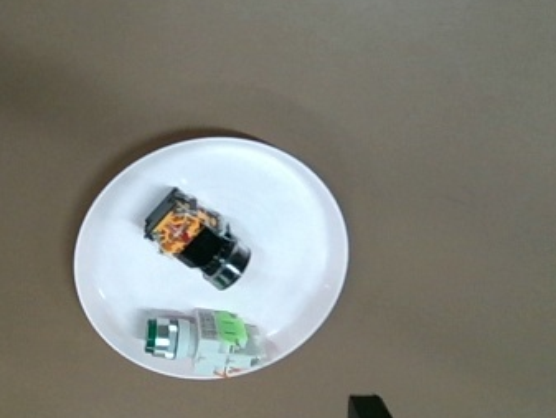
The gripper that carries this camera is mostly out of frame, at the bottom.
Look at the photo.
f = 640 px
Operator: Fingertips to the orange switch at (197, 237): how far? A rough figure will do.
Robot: Around 24 centimetres to the orange switch at (197, 237).
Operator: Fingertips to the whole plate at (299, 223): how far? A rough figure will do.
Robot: Around 28 centimetres to the whole plate at (299, 223).
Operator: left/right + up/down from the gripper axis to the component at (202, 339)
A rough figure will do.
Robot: It's 1 centimetre right and 8 centimetres down in the gripper's frame.
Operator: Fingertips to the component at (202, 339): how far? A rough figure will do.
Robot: Around 27 centimetres to the component at (202, 339).
